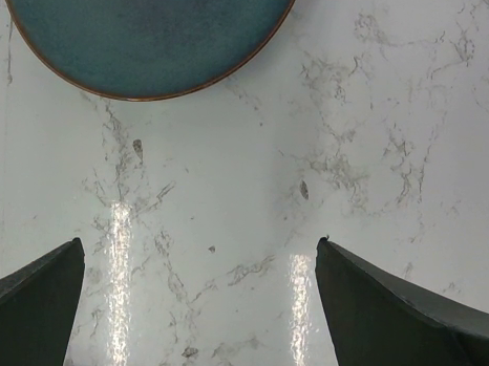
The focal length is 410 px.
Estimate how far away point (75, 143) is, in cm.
32.2
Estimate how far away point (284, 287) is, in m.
0.302
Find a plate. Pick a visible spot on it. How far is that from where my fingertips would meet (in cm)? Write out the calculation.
Where the fingertips would meet: pixel (198, 252), depth ~ 14.9 cm
Plate: pixel (153, 5), depth ~ 29.1 cm
Forward = object depth - fingertip depth = 29.1 - 14.9 = 14.2 cm
Right of the fingertips ~ -3.4 cm
Down from the fingertips ~ -15.6 cm
Distance = sqrt(forward**2 + right**2 + down**2) = sqrt(14.2**2 + (-3.4)**2 + (-15.6)**2) = 21.4 cm
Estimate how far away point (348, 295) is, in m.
0.116
